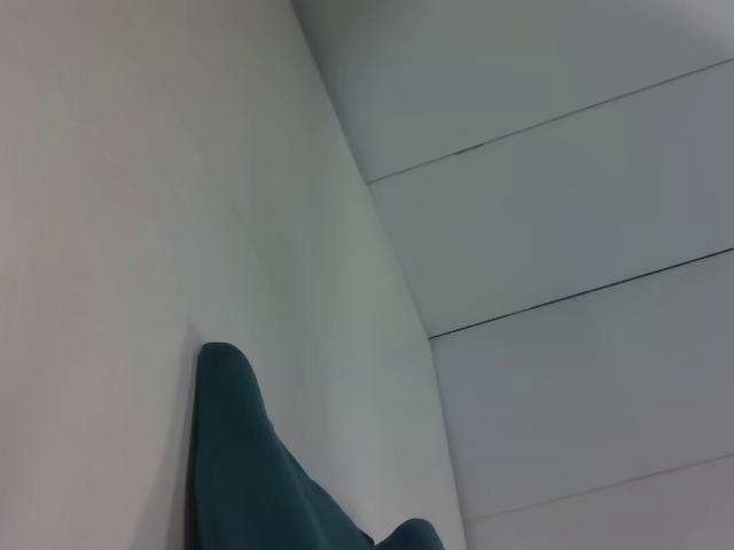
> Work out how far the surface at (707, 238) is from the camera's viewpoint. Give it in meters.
1.203
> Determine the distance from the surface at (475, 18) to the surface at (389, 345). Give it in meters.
0.463
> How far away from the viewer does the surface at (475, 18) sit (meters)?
0.963
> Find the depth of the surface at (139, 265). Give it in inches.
12.4
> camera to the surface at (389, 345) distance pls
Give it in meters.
0.902
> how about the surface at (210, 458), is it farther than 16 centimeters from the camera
yes
